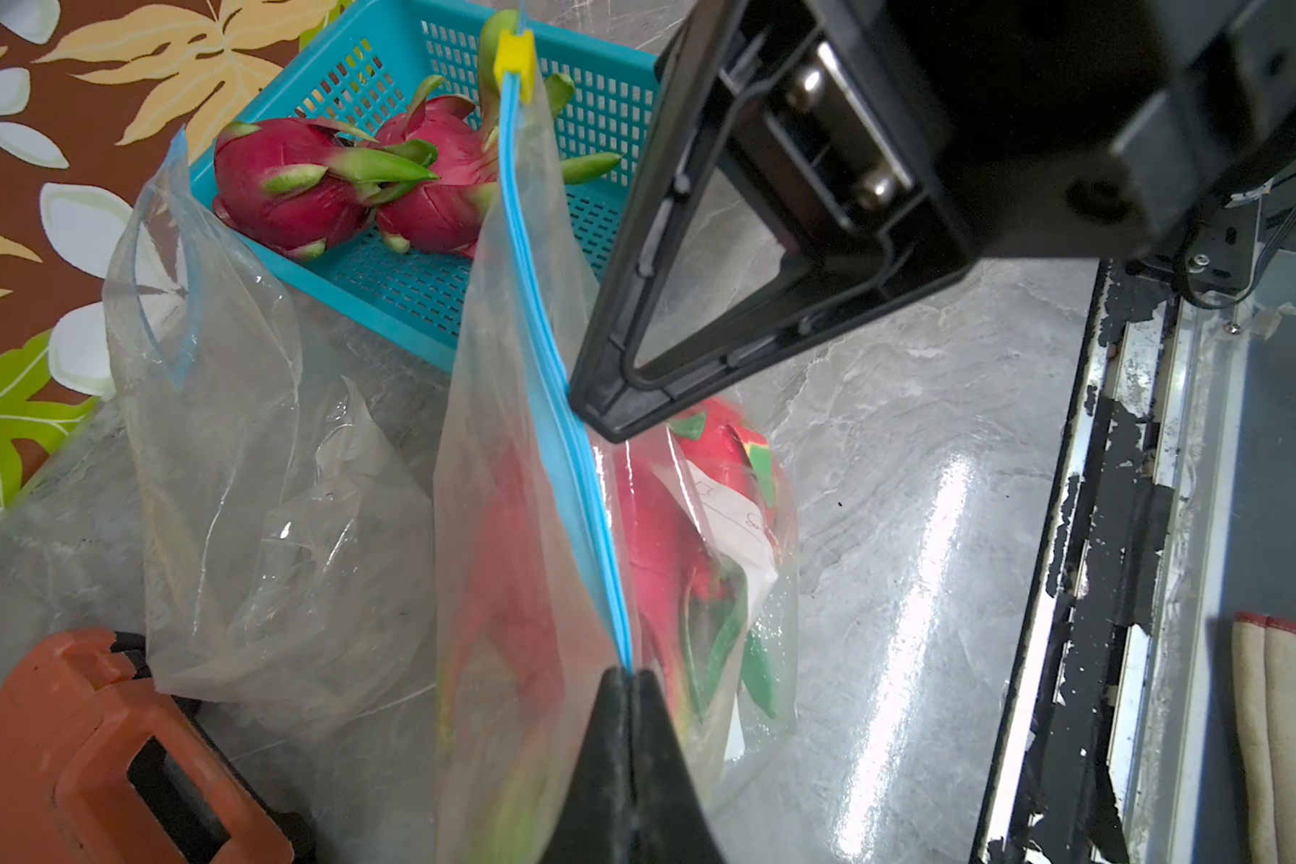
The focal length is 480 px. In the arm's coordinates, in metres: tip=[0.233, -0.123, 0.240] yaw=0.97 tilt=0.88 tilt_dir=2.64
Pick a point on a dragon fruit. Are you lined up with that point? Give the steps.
Dragon fruit: pixel (295, 184)
Where the gripper would land, going straight down: (673, 667)
Error right in the image ≈ -0.226 m
Error up in the image ≈ 0.269 m
Image right, in the arm's axes = (cos(yaw), sin(yaw)) = (cos(0.97), sin(0.97)) = (0.565, 0.825)
Image up, in the arm's axes = (-sin(yaw), cos(yaw)) = (-0.825, 0.565)
Move = error right × image right + error up × image up = -0.226 × (0.565, 0.825) + 0.269 × (-0.825, 0.565) = (-0.350, -0.034) m
Target = tip + move = (0.233, -0.123) + (-0.350, -0.034) = (-0.117, -0.157) m
Distance to move = √((-0.350)² + (-0.034)²) = 0.352 m
Lined up (within 0.02 m)? 0.352 ≥ 0.02, so no
